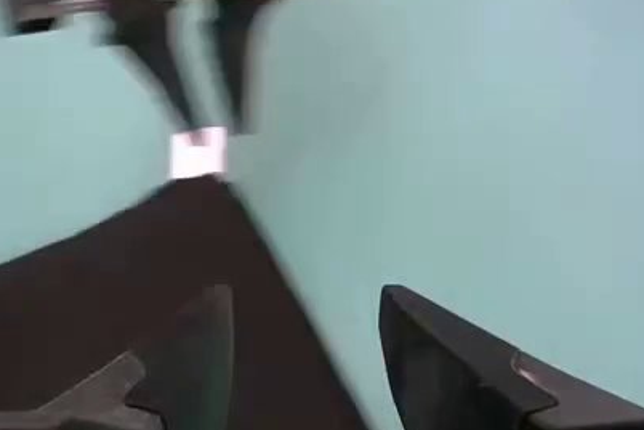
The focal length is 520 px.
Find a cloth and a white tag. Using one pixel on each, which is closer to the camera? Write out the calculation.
Cloth: pixel (16, 328), depth ~ 32.1 cm
White tag: pixel (197, 146), depth ~ 37.8 cm
Depths: 32.1 < 37.8
Closer to the camera: cloth
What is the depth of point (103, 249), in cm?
34.2
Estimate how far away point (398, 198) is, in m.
0.327
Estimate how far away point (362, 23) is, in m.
0.422
